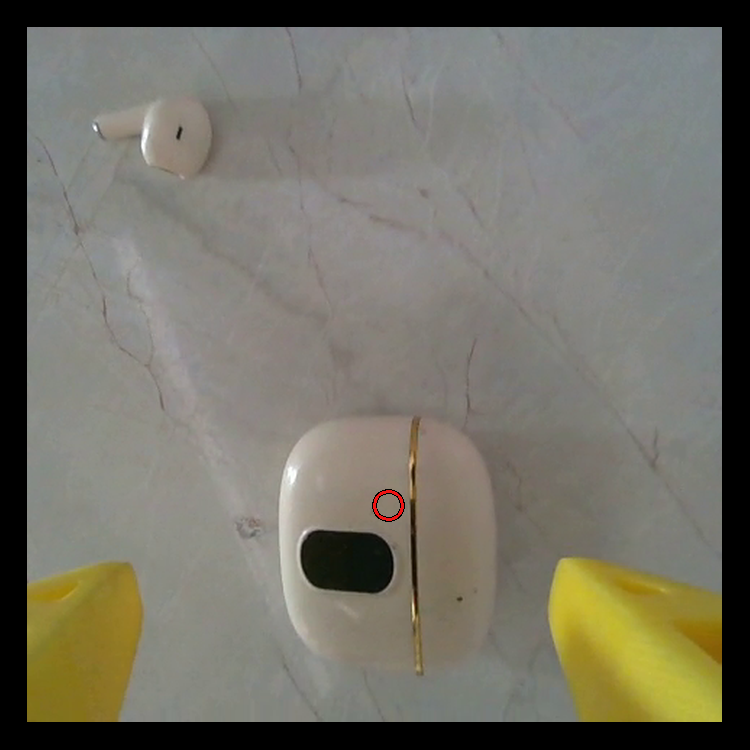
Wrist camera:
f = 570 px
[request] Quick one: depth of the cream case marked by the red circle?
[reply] I'd say 11.1 centimeters.
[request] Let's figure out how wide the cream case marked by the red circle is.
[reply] My estimate is 4.4 centimeters.
